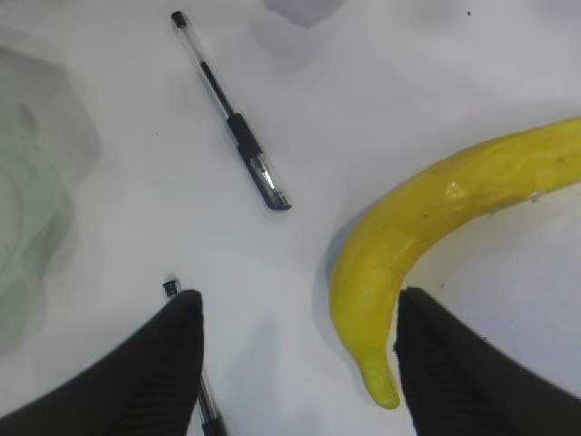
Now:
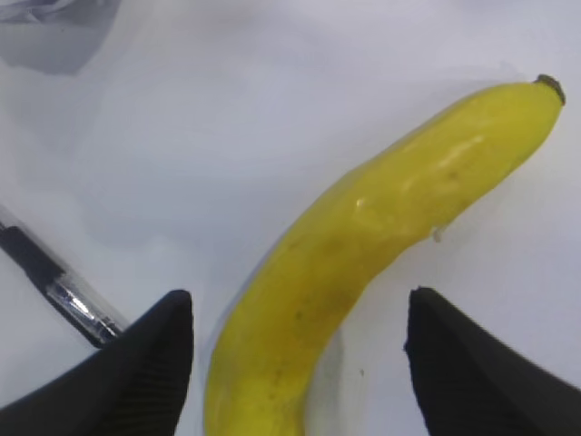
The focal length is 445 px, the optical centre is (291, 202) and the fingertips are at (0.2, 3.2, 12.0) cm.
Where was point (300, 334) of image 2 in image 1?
[422, 228]
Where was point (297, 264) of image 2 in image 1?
[434, 184]
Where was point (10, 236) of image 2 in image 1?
[235, 118]
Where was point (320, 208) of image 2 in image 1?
[459, 157]
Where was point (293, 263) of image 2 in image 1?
[431, 183]
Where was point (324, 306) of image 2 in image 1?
[444, 216]
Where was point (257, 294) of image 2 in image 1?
[401, 195]
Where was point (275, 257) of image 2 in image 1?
[419, 177]
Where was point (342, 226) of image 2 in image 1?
[473, 170]
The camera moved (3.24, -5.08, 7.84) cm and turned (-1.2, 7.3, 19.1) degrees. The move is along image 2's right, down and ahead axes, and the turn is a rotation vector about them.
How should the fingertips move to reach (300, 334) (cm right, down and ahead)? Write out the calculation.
Match in image 1: (422, 228)
Lens distortion: small
Without the rotation = (422, 228) rotated by (1.2, -7.3, -19.1) degrees = (363, 184)
Disparity in y = 184 - 334 = -150 px
Pixels from centre = 184 - 202 = -18 px
Depth = (focal length * move down - pixels from centre * move ahead) / disparity = (445 * (-5.08) - (-18) * 7.84) / (-150) = (-2260.6 - (-141.12)) / (-150) = -2119.48 / (-150) = 14.1 cm
Right of the camera = (x - centre x) * depth / focal length = (300 - 291) * 14.1 / 445 = 0.3 cm
Down from the camera = (y - centre y) * depth / focal length = (334 - 202) * 14.1 / 445 = 4.2 cm
Offset = (right, down, depth) - fingertips = (0.3, 4.2, 14.1) - (0.2, 3.2, 12.0) = (0.1, 1.0, 2.1) cm
If I closed now, would that point be between the fingertips? no
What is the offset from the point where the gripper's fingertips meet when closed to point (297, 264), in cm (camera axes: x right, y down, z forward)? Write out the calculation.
Match in image 1: (434, 184)
Lens distortion: small
Without the rotation = (434, 184) rotated by (1.2, -7.3, -19.1) degrees = (360, 140)
Disparity in y = 140 - 264 = -124 px
Pixels from centre = 140 - 202 = -62 px
Depth = (focal length * move down - pixels from centre * move ahead) / disparity = (445 * (-5.08) - (-62) * 7.84) / (-124) = (-2260.6 - (-486.08)) / (-124) = -1774.52 / (-124) = 14.3 cm
Right of the camera = (x - centre x) * depth / focal length = (297 - 291) * 14.3 / 445 = 0.2 cm
Down from the camera = (y - centre y) * depth / focal length = (264 - 202) * 14.3 / 445 = 2.0 cm
Offset = (right, down, depth) - fingertips = (0.2, 2.0, 14.3) - (0.2, 3.2, 12.0) = (0.0, -1.2, 2.3) cm
If I closed now, would that point be between the fingertips? no
